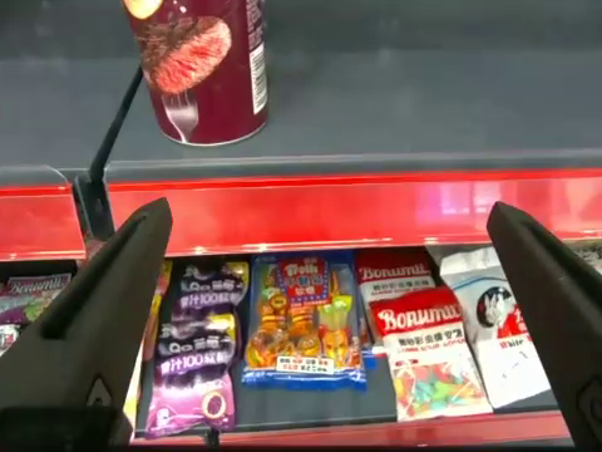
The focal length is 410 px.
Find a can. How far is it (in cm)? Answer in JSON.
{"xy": [197, 35], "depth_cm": 18.7}
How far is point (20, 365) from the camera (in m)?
0.071
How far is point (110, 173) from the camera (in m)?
0.210
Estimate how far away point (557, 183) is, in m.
0.218
